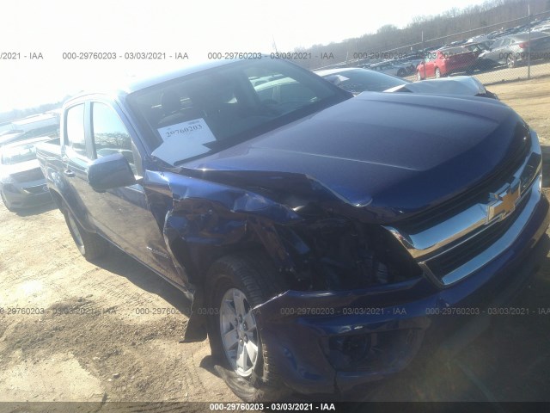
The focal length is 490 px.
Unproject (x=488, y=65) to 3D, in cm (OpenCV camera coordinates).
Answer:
(892, -587, 2027)

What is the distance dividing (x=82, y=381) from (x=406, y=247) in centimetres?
264

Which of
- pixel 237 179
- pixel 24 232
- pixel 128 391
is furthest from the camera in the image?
pixel 24 232

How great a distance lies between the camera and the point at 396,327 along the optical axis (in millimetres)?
2047

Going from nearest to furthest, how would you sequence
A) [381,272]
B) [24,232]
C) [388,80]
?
[381,272] < [388,80] < [24,232]

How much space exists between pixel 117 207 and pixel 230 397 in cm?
183

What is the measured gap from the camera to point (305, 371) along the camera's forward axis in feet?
7.07

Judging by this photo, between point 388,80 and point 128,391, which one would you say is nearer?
point 128,391

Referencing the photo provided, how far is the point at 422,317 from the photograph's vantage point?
2.04 m

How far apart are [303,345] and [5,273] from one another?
549cm

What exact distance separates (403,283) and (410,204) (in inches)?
13.4

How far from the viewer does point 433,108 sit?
2998 mm

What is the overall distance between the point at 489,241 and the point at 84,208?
399 cm

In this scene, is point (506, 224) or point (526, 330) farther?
point (526, 330)

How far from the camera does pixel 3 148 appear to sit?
11852 millimetres

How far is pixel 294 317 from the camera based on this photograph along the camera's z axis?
2.17 m

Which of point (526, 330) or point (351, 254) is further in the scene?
point (526, 330)

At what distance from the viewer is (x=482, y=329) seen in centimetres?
227

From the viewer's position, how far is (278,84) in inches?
165

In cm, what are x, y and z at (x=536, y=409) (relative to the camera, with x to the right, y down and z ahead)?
(128, 99, 237)

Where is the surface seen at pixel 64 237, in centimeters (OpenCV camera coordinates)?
(-319, 48, 737)

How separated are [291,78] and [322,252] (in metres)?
2.44

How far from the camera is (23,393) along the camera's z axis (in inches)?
138
